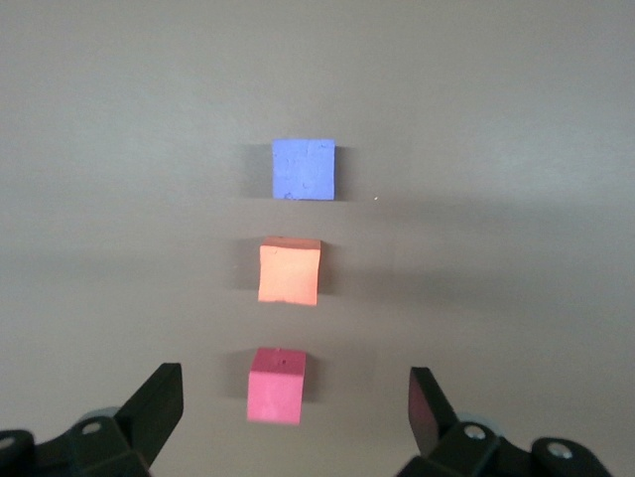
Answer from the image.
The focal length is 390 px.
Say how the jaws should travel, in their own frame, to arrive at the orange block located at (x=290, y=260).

Left 2.1 cm / up 2.3 cm / forward 23.7 cm

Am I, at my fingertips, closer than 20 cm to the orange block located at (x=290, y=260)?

No

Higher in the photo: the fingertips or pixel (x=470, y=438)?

The fingertips

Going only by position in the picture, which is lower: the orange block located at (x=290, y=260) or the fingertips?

The fingertips

